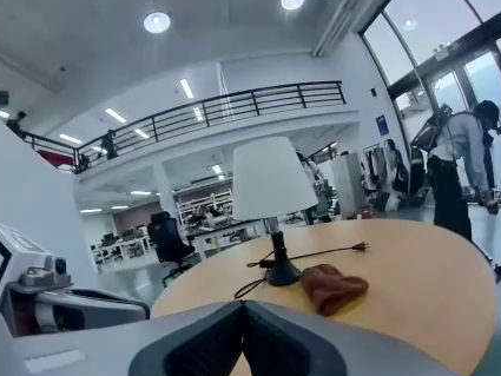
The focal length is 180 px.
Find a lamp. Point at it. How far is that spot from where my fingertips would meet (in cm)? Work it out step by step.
Where the fingertips would meet: at (236, 298), depth ≈ 10.7 cm
Lamp: at (272, 184), depth ≈ 35.4 cm
Forward = object depth - fingertip depth = 35.4 - 10.7 = 24.7 cm
Right of the fingertips ≈ 6.0 cm
Down from the fingertips ≈ -11.5 cm
Total distance = sqrt(forward^2 + right^2 + down^2) = sqrt(24.7^2 + 6.0^2 + (-11.5)^2) = 27.9 cm
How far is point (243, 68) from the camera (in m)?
3.606
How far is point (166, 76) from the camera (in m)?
3.324
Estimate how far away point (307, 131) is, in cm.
395.2
